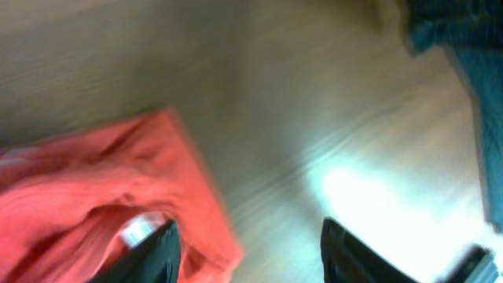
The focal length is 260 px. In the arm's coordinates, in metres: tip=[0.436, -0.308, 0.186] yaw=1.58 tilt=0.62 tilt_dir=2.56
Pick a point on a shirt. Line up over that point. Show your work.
Shirt: pixel (86, 212)
Where the gripper would land: (185, 180)
Offset right in the image ≈ -0.088 m
Offset up in the image ≈ -0.025 m
Image right, in the arm's axes = (cos(yaw), sin(yaw)) = (cos(1.58), sin(1.58)) = (-0.009, 1.000)
Image up, in the arm's axes = (-sin(yaw), cos(yaw)) = (-1.000, -0.009)
Move = offset right * image right + offset up * image up = -0.088 * (-0.009, 1.000) + (-0.025) * (-1.000, -0.009) = (0.026, -0.088) m
Goal = tip + move = (0.436, -0.308) + (0.026, -0.088) = (0.462, -0.396) m
Length of the move = sqrt(0.026^2 + (-0.088)^2) = 0.092 m
Lined up already (within 0.02 m)? 0.092 >= 0.02, so no
